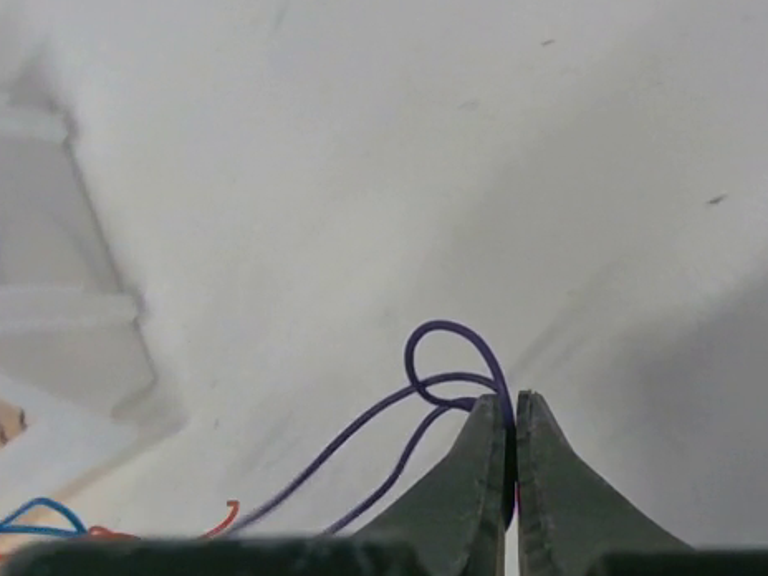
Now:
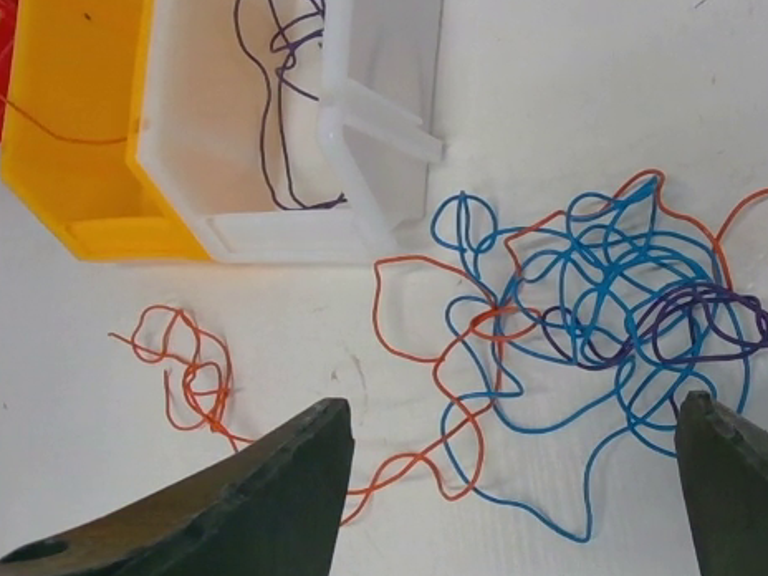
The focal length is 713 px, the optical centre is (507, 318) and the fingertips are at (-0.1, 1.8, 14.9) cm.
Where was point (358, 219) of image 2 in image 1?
[59, 424]
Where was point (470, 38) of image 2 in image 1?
[114, 177]
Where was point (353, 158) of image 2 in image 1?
out of view
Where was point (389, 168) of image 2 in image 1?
[73, 352]
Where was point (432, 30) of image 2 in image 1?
[72, 189]
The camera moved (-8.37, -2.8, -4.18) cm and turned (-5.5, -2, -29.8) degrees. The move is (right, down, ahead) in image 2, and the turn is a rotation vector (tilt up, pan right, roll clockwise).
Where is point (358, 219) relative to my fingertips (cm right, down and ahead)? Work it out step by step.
In image 1: (59, 424)
Lens distortion: small
Without the rotation = (59, 424) rotated by (5.5, 2, 29.8) degrees = (113, 130)
Parallax in x = 113 - 358 = -245 px
Pixels from centre = 113 - 507 = -394 px
Depth = (focal length * move right - pixels from centre * move ahead) / parallax = (713 * (-8.37) - (-394) * (-4.18)) / (-245) = (-5967.81 - 1646.92) / (-245) = -7614.73 / (-245) = 31.1 cm
Right of the camera = (x - centre x) * depth / focal length = (358 - 507) * 31.1 / 713 = -6.5 cm
Down from the camera = (y - centre y) * depth / focal length = (219 - 318) * 31.1 / 713 = -4.3 cm
Offset = (right, down, depth) - fingertips = (-6.5, -4.3, 31.1) - (-0.1, 1.8, 14.9) = (-6.4, -6.1, 16.2) cm
Is that point where the fingertips would close? no
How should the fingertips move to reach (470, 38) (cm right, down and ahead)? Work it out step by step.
In image 1: (114, 177)
Lens distortion: small
Without the rotation = (114, 177) rotated by (5.5, 2, 29.8) degrees = (272, -66)
Parallax in x = 272 - 470 = -198 px
Pixels from centre = 272 - 507 = -235 px
Depth = (focal length * move right - pixels from centre * move ahead) / parallax = (713 * (-8.37) - (-235) * (-4.18)) / (-198) = (-5967.81 - 982.3) / (-198) = -6950.11 / (-198) = 35.1 cm
Right of the camera = (x - centre x) * depth / focal length = (470 - 507) * 35.1 / 713 = -1.8 cm
Down from the camera = (y - centre y) * depth / focal length = (38 - 318) * 35.1 / 713 = -13.8 cm
Offset = (right, down, depth) - fingertips = (-1.8, -13.8, 35.1) - (-0.1, 1.8, 14.9) = (-1.7, -15.6, 20.2) cm
Is that point where the fingertips would close? no
